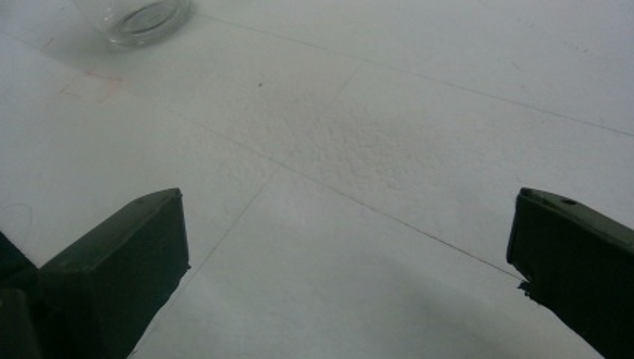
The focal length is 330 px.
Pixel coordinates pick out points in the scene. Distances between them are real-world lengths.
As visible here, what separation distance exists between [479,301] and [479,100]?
0.365ft

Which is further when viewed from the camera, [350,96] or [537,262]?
[350,96]

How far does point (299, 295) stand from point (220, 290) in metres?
0.036

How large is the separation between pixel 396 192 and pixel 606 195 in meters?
0.092

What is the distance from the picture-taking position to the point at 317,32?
0.236m

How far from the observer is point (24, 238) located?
17.4 cm

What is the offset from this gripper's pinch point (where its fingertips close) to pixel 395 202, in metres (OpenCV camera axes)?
(0.029, 0.005, 0.045)

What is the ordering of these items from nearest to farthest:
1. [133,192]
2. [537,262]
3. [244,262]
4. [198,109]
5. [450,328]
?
[537,262]
[450,328]
[244,262]
[133,192]
[198,109]

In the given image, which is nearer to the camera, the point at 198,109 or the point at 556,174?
the point at 556,174

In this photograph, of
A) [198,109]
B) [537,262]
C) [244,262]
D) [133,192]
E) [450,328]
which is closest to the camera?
[537,262]

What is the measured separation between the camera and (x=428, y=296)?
133 millimetres

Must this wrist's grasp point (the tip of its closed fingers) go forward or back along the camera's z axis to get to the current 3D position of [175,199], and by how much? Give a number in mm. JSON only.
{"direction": "back", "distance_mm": 30}

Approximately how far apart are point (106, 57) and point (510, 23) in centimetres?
29.9

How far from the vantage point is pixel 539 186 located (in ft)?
0.499

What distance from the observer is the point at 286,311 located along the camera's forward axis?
137 millimetres

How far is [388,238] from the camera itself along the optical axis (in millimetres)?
148

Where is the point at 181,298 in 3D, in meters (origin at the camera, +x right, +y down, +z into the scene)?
(-0.061, 0.054, 0.146)

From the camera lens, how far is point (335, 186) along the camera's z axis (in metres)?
0.166

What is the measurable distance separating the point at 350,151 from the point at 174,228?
11.2 cm

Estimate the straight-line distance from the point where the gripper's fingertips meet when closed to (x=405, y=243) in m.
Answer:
0.051

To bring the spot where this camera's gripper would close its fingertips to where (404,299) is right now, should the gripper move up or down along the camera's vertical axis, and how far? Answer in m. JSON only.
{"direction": "down", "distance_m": 0.043}

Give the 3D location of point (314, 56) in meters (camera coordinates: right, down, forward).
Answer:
(-0.001, -0.084, 0.223)

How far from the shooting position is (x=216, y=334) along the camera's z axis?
13.6cm

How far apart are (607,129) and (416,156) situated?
0.096m

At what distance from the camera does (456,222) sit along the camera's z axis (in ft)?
0.486

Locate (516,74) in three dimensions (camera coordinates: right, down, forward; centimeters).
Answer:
(11.8, -6.2, 19.0)

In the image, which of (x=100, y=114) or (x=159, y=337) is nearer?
(x=159, y=337)
